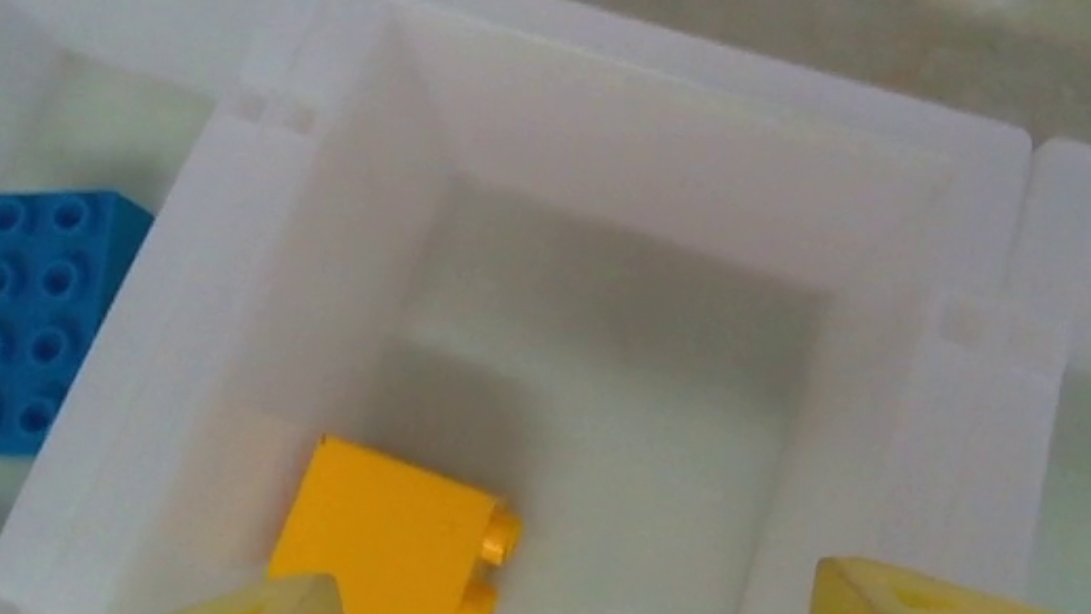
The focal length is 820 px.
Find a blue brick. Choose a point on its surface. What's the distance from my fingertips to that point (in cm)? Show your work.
Where the fingertips would meet: at (576, 603), depth ≈ 9.3 cm
Blue brick: at (57, 255), depth ≈ 19.4 cm
Forward = object depth − fingertip depth = 19.4 − 9.3 = 10.1 cm
Right of the fingertips ≈ -12.2 cm
Down from the fingertips ≈ -4.3 cm
Straight-line distance = √(forward² + right² + down²) = √(10.1² + (-12.2)² + (-4.3)²) = 16.4 cm
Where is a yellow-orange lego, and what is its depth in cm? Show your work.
Pixel: (408, 539)
Opposite edges: (292, 509), (487, 583)
Span in the image = √((487 − 292)² + (583 − 509)²) = 209 px
Actual span ≈ 4.2 cm
Depth = focal length × actual span / span in the image = 820 × 4.2 / 209 = 16.5 cm
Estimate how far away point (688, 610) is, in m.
0.185
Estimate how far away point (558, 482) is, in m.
0.194
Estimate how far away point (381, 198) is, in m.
0.168
